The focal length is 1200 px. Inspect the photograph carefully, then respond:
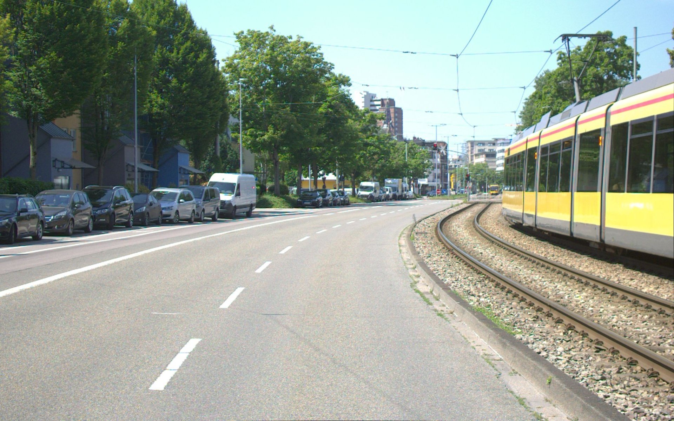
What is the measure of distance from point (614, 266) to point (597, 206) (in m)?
2.32

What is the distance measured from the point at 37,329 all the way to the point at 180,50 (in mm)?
61856

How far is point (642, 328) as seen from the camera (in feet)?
43.9

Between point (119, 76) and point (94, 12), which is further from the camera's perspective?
point (119, 76)

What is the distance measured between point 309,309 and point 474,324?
2.18 meters

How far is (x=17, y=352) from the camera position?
424 inches

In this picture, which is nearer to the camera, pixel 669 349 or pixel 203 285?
pixel 669 349

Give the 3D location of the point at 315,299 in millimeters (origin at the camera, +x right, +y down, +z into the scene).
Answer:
(-259, 1253, 16191)

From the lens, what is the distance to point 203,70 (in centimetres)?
7275

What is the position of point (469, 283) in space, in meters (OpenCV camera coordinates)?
(2.06, 1.17, 18.33)

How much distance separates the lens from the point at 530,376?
997cm

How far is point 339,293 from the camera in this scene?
17.1 meters

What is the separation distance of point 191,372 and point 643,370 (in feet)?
12.5

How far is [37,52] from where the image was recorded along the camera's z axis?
51761 millimetres

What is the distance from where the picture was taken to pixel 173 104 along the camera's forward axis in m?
72.8

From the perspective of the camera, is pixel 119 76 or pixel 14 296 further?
pixel 119 76

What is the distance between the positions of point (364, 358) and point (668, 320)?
489 centimetres

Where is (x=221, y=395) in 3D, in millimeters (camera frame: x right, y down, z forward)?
(-834, 1389, 8864)

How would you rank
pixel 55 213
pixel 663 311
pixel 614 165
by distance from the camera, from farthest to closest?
pixel 55 213 > pixel 614 165 > pixel 663 311

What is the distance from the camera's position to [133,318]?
537 inches

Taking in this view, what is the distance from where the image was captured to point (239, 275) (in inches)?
781

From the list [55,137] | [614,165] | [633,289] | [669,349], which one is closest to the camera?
[669,349]

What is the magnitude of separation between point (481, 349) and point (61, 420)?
499 cm
